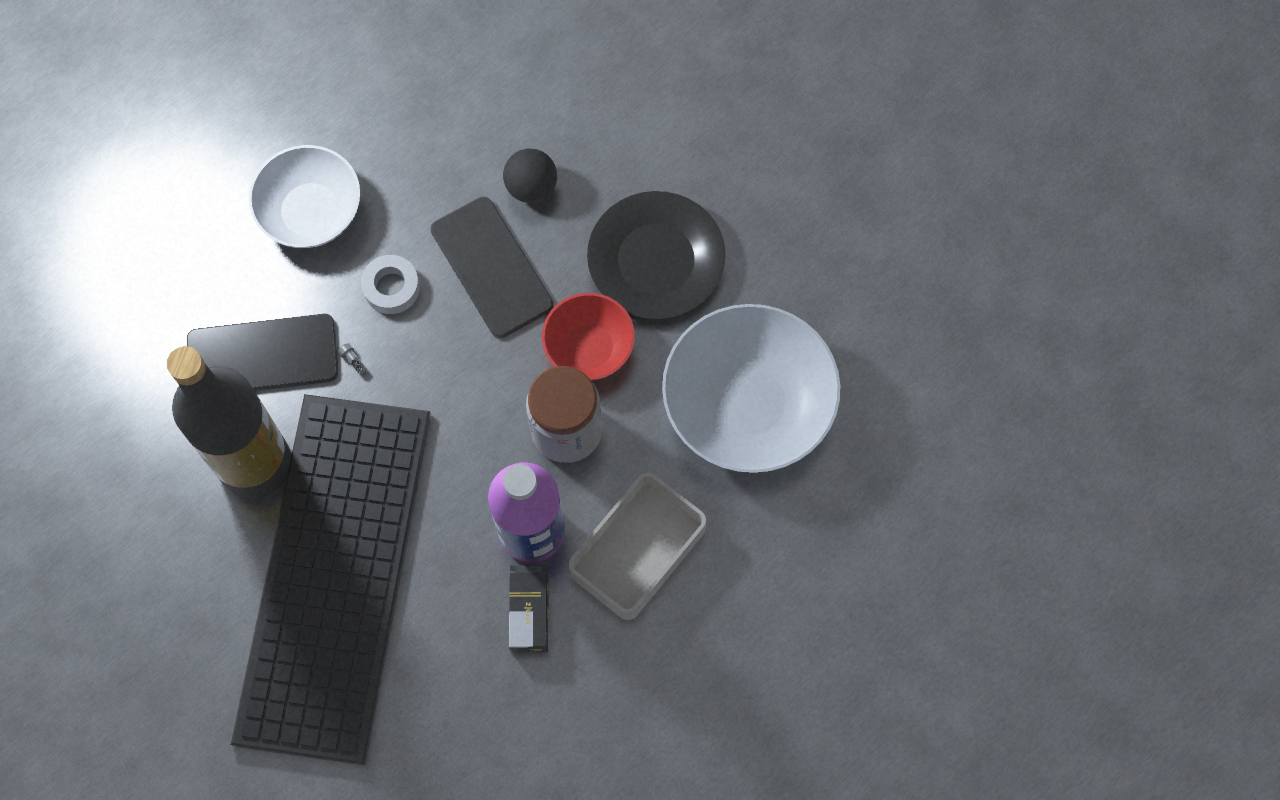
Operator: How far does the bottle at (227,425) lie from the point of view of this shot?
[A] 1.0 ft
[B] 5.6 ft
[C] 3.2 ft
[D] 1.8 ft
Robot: B
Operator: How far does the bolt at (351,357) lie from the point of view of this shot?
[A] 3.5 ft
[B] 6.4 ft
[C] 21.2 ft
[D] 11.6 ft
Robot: B
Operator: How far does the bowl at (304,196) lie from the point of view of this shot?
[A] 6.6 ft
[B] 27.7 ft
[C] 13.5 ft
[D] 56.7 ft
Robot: A
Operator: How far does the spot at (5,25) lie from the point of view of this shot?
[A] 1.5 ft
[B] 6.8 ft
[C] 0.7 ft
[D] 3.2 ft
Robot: B
